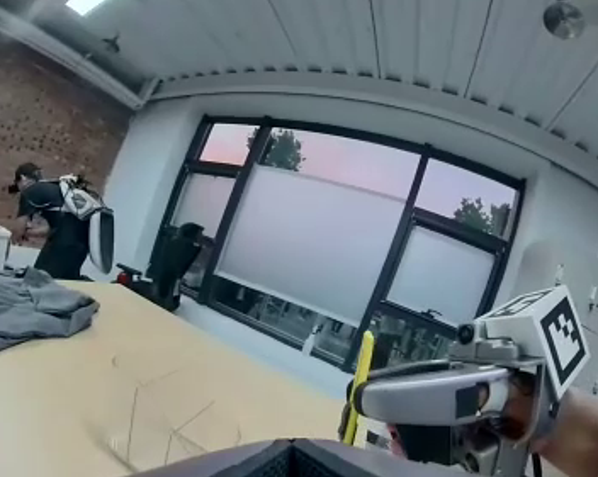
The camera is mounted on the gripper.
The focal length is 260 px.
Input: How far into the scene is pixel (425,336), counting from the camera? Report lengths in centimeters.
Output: 203.9 cm
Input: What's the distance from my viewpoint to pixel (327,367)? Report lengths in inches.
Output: 82.1 in
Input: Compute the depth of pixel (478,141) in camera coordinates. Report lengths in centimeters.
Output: 208.2 cm
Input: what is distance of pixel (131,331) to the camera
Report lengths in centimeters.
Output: 53.0 cm
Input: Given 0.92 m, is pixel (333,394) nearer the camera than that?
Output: Nope
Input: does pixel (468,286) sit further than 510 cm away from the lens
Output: Nope
